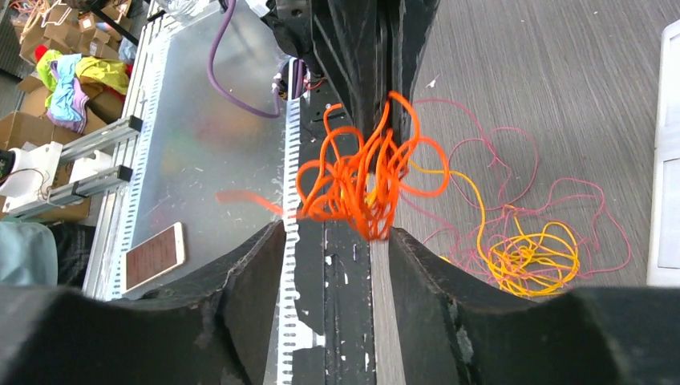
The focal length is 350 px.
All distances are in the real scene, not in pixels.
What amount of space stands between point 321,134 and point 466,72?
210 mm

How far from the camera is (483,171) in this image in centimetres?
38.8

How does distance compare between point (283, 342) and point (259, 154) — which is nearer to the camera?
point (283, 342)

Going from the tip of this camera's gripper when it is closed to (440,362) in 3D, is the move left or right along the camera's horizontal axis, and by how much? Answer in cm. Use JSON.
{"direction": "right", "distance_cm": 2.3}

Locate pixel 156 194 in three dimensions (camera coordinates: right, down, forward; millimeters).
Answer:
(-344, 1, 641)

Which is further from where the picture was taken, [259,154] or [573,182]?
[259,154]

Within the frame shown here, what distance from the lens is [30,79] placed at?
2.45m

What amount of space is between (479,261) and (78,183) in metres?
0.80

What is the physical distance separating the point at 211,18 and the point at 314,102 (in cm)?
40.2

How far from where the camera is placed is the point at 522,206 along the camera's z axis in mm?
359

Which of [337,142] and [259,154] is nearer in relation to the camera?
[337,142]

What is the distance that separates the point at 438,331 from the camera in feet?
0.23

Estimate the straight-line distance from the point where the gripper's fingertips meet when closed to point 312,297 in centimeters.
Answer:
30.7

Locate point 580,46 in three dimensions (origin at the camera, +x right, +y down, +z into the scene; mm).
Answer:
(266, -164, 382)

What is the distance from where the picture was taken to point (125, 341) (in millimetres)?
45

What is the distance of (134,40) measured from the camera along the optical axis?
203.6 cm

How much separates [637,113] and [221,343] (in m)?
0.43

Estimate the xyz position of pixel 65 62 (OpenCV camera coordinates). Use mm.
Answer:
(-1869, -883, 2318)

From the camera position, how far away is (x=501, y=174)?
1.241ft

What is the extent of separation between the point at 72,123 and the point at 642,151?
282.2 centimetres

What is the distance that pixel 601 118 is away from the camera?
0.35m

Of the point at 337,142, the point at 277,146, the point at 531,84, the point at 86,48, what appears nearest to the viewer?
the point at 531,84

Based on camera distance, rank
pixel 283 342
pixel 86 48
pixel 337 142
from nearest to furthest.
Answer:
pixel 283 342 → pixel 337 142 → pixel 86 48

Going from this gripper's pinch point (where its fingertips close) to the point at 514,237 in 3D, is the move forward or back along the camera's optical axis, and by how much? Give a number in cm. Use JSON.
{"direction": "forward", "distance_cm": 20.4}

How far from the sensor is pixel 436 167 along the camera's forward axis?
0.41 metres

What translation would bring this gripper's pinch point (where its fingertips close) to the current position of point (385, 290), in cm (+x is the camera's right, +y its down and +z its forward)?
(5.3, 9.4, 24.8)

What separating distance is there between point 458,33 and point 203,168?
1.490 ft
